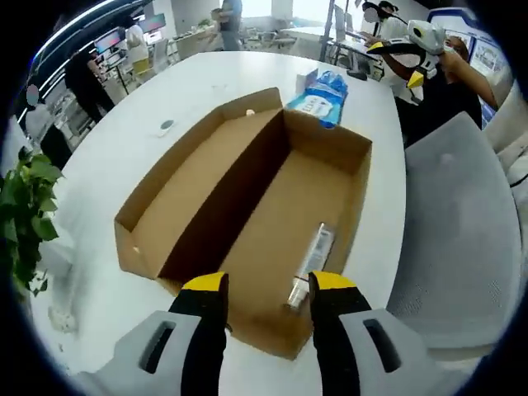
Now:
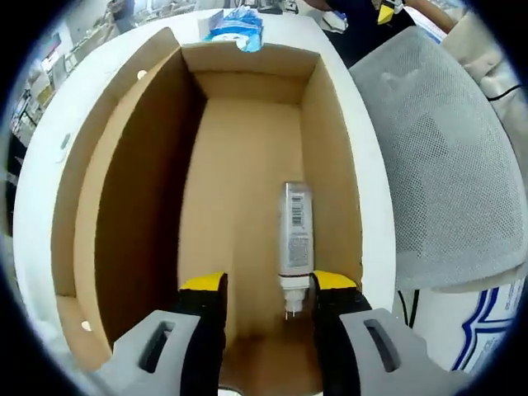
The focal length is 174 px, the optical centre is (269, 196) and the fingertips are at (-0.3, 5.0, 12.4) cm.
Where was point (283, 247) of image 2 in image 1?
[304, 261]
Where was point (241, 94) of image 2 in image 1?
[315, 154]
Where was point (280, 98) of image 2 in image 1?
[340, 165]
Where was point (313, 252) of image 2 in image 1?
[322, 268]
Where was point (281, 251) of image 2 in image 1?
[303, 263]
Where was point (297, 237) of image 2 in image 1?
[315, 257]
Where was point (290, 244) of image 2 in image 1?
[309, 260]
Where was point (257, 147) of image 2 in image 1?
[314, 195]
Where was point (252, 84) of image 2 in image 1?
[324, 150]
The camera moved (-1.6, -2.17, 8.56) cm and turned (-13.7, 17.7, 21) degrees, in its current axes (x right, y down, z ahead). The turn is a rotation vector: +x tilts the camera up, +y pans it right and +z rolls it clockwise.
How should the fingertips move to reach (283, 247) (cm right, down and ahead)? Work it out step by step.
In image 1: (304, 261)
Lens distortion: too large to triangulate
Estimated depth ≈ 13.6 cm
Right of the camera ≈ 1.1 cm
Down from the camera ≈ 4.2 cm
Offset = (right, down, depth) - fingertips = (1.1, 4.2, 13.6) - (-0.3, 5.0, 12.4) = (1.4, -0.8, 1.2) cm
If I closed now, would that point be between the fingertips? maybe
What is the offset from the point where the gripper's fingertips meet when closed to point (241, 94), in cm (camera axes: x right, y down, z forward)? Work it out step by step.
In image 1: (315, 154)
Lens distortion: too large to triangulate
Estimated depth ≈ 19.4 cm
Right of the camera ≈ -3.7 cm
Down from the camera ≈ -13.0 cm
Offset = (right, down, depth) - fingertips = (-3.7, -13.0, 19.4) - (-0.3, 5.0, 12.4) = (-3.4, -18.0, 7.0) cm
If I closed now, would that point be between the fingertips? no
